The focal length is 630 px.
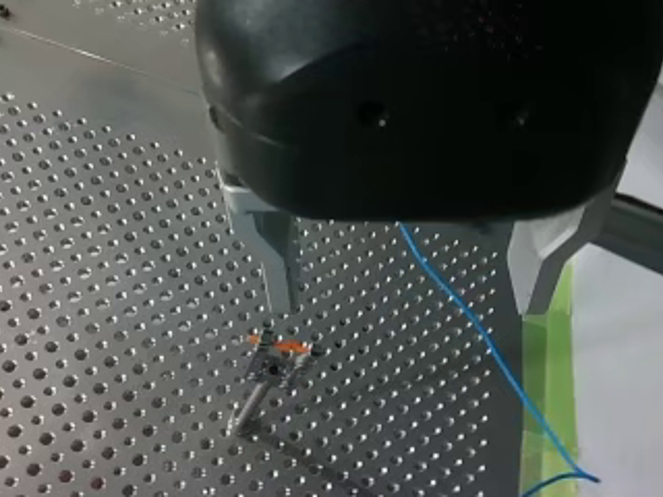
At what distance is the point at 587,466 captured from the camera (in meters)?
0.514

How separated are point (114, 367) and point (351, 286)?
0.195 meters

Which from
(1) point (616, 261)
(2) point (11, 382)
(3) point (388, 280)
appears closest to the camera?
(2) point (11, 382)

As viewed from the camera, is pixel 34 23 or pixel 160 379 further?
pixel 34 23

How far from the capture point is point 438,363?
1.706 ft

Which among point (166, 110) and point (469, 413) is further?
point (166, 110)

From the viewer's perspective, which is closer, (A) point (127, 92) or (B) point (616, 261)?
(A) point (127, 92)

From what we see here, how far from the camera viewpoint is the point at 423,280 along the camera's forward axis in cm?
55.5

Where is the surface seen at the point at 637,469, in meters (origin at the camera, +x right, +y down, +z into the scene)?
(0.263, 0.190, 0.528)

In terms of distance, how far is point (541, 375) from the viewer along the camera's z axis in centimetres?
54.1

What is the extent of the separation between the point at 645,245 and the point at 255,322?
17.00 inches

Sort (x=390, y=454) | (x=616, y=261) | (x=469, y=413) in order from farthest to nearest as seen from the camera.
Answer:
(x=616, y=261) → (x=469, y=413) → (x=390, y=454)

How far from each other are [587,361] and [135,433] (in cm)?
38.8

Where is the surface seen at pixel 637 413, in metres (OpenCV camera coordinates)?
(0.275, 0.148, 0.553)

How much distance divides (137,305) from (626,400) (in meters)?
0.429

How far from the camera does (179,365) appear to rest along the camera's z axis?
0.463 metres

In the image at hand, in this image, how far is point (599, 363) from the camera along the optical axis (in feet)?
1.851

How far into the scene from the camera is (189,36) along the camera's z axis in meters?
0.612

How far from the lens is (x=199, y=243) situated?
515 millimetres

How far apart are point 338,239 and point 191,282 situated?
0.132 meters

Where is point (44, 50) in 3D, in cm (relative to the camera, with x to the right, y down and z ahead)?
(-24.5, -16.9, 56.0)

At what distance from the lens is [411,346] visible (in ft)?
1.708
